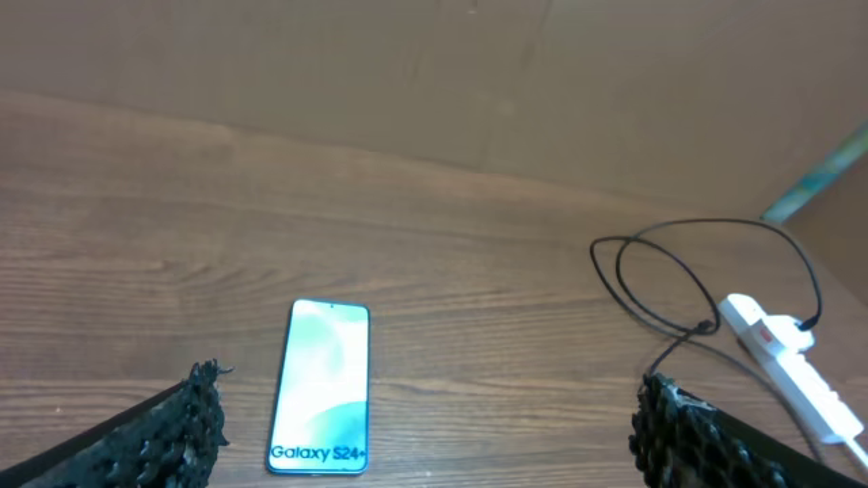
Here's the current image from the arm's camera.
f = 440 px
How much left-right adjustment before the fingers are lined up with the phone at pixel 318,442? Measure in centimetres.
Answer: 9.0 to the left
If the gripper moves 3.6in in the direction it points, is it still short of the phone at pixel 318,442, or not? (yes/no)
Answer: yes
